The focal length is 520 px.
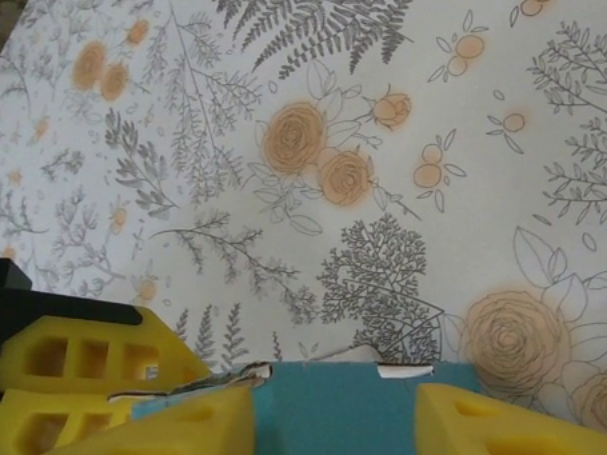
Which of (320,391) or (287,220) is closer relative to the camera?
(320,391)

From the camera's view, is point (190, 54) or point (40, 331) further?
point (190, 54)

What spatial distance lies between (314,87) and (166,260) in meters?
0.134

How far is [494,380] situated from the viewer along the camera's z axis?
0.199m

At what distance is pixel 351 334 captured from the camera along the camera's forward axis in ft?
0.778

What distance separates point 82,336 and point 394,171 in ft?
0.491

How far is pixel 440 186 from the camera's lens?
0.225m

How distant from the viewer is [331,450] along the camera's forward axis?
0.327ft

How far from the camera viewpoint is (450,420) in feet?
0.246

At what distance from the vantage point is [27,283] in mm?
196

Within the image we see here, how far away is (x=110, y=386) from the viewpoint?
143 mm

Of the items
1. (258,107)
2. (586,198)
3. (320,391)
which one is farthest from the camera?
(258,107)

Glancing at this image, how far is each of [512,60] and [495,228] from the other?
0.073 m

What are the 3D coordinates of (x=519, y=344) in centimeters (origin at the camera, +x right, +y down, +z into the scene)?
(8.3, 4.5, 19.6)

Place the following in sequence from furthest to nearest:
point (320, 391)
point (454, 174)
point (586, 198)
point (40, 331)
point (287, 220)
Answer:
1. point (287, 220)
2. point (454, 174)
3. point (586, 198)
4. point (40, 331)
5. point (320, 391)

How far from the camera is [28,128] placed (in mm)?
435

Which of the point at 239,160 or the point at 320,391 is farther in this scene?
the point at 239,160

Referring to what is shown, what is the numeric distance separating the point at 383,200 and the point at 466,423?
0.171 meters

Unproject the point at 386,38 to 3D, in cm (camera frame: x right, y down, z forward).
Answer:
(4.1, -9.4, 25.4)

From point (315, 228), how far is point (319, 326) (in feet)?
0.155

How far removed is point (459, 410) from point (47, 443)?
0.109 metres

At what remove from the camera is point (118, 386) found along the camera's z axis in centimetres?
14.5

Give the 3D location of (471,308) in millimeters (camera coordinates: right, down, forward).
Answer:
(68, 33, 209)
